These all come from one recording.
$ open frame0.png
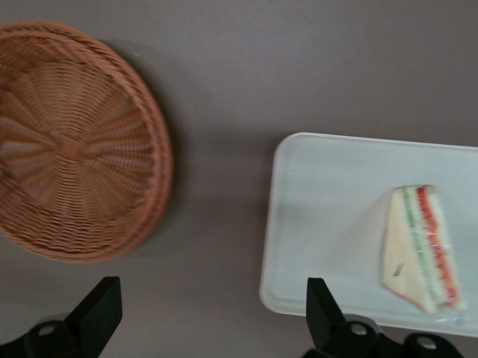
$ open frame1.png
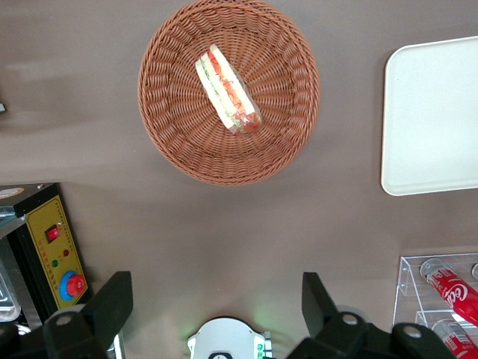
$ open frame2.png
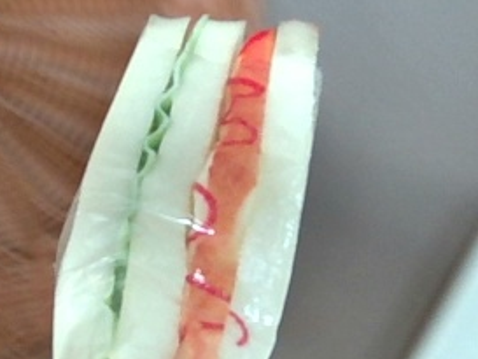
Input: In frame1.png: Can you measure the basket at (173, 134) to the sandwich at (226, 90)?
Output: 0.15 meters
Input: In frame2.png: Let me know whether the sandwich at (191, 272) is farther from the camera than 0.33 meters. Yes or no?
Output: No
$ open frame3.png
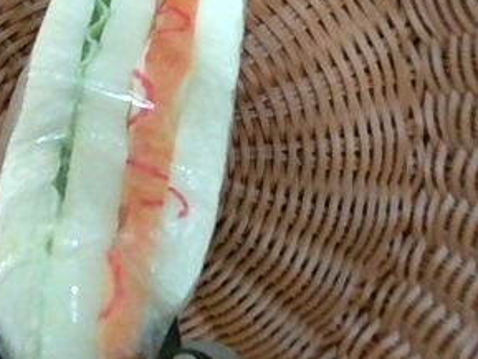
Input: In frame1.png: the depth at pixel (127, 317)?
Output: 0.14 meters
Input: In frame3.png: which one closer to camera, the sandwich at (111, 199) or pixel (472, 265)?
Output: The sandwich at (111, 199)
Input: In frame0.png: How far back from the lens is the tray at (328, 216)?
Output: 0.42 meters
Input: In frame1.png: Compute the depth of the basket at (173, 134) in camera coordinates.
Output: 0.52 meters
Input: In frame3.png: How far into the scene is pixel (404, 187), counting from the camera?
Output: 0.24 meters
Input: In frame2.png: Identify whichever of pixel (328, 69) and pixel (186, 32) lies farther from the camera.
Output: Pixel (328, 69)
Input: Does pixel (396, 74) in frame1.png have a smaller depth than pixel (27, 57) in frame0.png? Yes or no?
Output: No
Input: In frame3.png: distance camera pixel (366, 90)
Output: 0.22 meters
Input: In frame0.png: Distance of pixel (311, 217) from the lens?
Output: 0.42 meters
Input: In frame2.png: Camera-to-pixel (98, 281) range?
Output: 0.13 meters
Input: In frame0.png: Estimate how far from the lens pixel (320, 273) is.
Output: 0.45 meters
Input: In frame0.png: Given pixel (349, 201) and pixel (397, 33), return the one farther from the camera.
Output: Pixel (349, 201)
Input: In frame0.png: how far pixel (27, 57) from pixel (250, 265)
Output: 0.39 meters
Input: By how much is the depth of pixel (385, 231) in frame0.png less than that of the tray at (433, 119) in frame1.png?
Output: 0.10 meters
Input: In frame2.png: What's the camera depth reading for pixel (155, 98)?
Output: 0.16 meters
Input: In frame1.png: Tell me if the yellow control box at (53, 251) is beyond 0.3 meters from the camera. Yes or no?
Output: Yes
